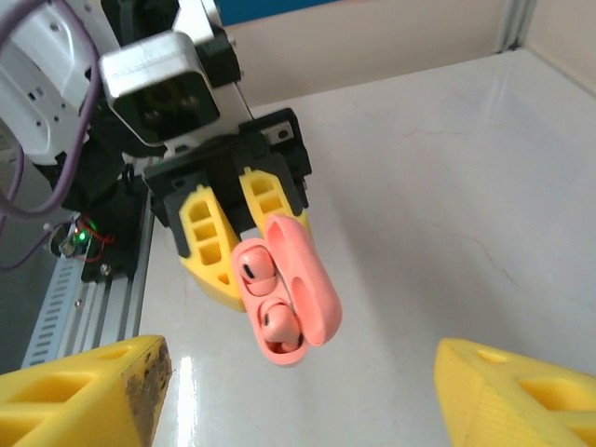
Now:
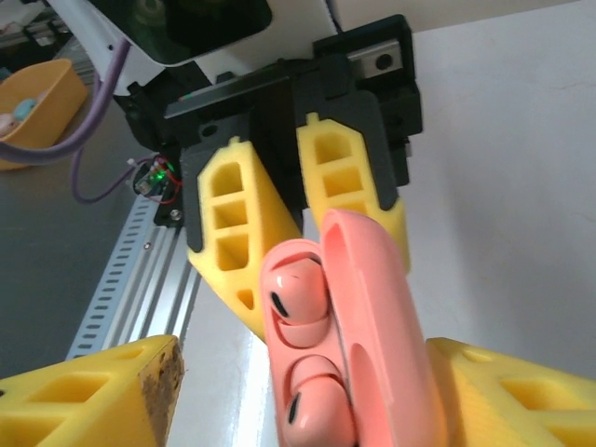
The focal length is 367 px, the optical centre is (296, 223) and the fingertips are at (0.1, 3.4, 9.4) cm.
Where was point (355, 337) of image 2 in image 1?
[294, 274]
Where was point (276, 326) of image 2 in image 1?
[246, 287]
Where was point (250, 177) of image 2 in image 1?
[214, 208]
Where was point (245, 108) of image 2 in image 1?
[200, 168]
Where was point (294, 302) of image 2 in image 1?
[257, 267]
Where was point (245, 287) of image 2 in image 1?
[222, 272]
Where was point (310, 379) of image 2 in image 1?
[271, 306]
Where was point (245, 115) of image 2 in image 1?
[202, 171]
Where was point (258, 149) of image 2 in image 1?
[214, 191]
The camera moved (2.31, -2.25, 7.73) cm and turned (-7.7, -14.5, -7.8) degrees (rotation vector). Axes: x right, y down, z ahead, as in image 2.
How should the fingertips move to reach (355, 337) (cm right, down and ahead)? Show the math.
In image 1: (294, 274)
Lens distortion: small
With the camera's turn undone = (294, 274) rotated by (7.7, 14.5, 7.8) degrees = (384, 231)
Parallax in y = 231 - 337 = -106 px
Pixels from centre = 231 - 223 = 8 px
Depth = (focal length · move down - pixels from centre · move ahead) / parallax = (367 · (-2.25) - 8 · 7.73) / (-106) = (-825.75 - 61.84) / (-106) = -887.59 / (-106) = 8.4 cm
Right of the camera = (x - centre x) · depth / focal length = (355 - 296) · 8.4 / 367 = 1.4 cm
Down from the camera = (y - centre y) · depth / focal length = (337 - 223) · 8.4 / 367 = 2.6 cm
From the fingertips = (right, down, depth) - fingertips = (1.4, 2.6, 8.4) - (0.1, 3.4, 9.4) = (1.3, -0.8, -1.0) cm
Would the fingertips close on that exact spot? maybe
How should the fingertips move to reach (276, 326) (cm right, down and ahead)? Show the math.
In image 1: (246, 287)
Lens distortion: small
With the camera's turn undone = (246, 287) rotated by (7.7, 14.5, 7.8) degrees = (335, 236)
Parallax in y = 236 - 326 = -90 px
Pixels from centre = 236 - 223 = 13 px
Depth = (focal length · move down - pixels from centre · move ahead) / parallax = (367 · (-2.25) - 13 · 7.73) / (-90) = (-825.75 - 100.49) / (-90) = -926.24 / (-90) = 10.3 cm
Right of the camera = (x - centre x) · depth / focal length = (276 - 296) · 10.3 / 367 = -0.6 cm
Down from the camera = (y - centre y) · depth / focal length = (326 - 223) · 10.3 / 367 = 2.9 cm
From the fingertips = (right, down, depth) - fingertips = (-0.6, 2.9, 10.3) - (0.1, 3.4, 9.4) = (-0.7, -0.5, 0.9) cm
Would the fingertips close on that exact spot? maybe
